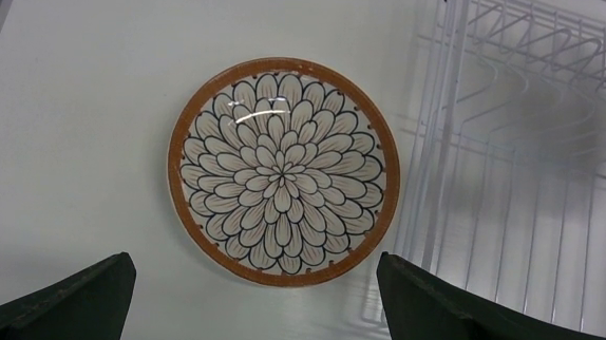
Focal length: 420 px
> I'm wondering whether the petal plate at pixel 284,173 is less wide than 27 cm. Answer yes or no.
Yes
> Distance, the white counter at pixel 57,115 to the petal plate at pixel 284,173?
roughly 21.2 cm
